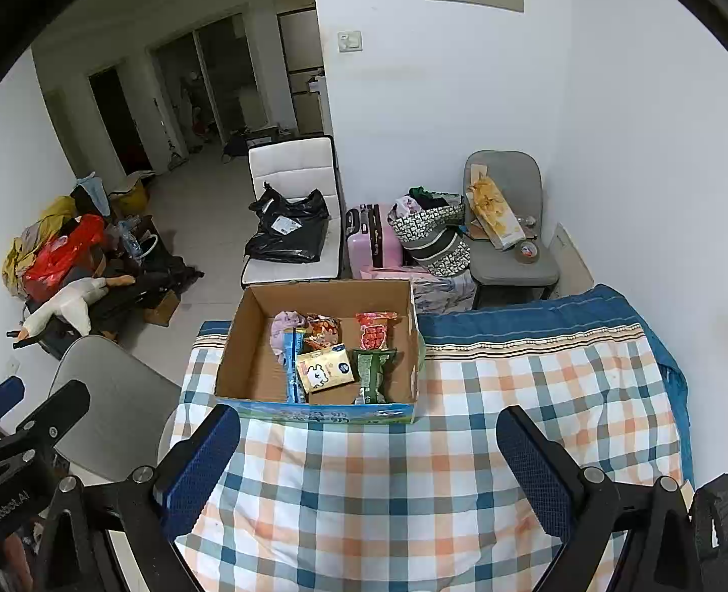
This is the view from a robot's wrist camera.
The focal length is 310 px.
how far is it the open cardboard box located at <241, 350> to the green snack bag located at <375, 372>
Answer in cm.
25.7 centimetres

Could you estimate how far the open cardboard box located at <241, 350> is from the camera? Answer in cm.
55.6 centimetres

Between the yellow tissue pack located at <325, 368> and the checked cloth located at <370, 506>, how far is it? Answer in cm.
24.4 centimetres

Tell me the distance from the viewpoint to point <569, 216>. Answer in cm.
102.6 centimetres

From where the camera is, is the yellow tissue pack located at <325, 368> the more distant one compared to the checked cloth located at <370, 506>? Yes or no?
yes

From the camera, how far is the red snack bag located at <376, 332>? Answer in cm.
58.9 centimetres

